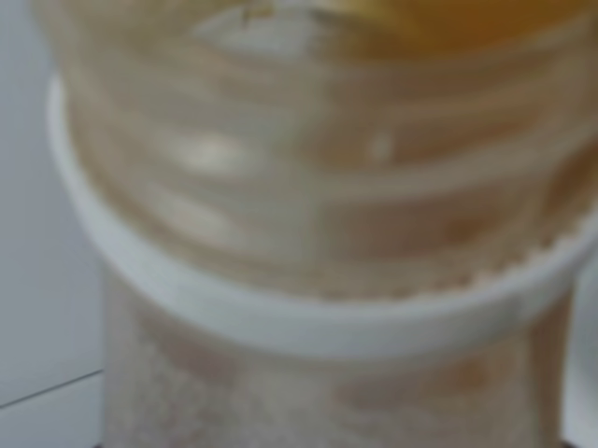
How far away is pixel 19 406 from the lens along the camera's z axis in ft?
1.249

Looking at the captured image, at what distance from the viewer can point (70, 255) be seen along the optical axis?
0.340 meters

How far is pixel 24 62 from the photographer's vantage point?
279 mm

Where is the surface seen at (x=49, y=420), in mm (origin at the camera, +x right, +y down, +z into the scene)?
(-166, 134, 385)

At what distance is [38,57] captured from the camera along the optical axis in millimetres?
280

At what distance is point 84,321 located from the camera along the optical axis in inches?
14.21

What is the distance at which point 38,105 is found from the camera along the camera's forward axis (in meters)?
0.291

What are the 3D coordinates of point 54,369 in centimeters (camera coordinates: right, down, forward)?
(-15.8, 9.7, 37.3)

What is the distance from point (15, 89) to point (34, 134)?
0.99 inches

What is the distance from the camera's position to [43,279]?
34.4cm

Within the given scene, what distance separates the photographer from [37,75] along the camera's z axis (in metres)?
0.284

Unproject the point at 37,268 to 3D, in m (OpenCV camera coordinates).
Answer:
(-0.154, 0.028, 0.339)

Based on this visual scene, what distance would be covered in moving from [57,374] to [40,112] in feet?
0.587

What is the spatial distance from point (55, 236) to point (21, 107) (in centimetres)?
7.8

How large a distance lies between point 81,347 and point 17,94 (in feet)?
0.549

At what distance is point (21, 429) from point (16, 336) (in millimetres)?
74

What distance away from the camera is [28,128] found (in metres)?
0.296
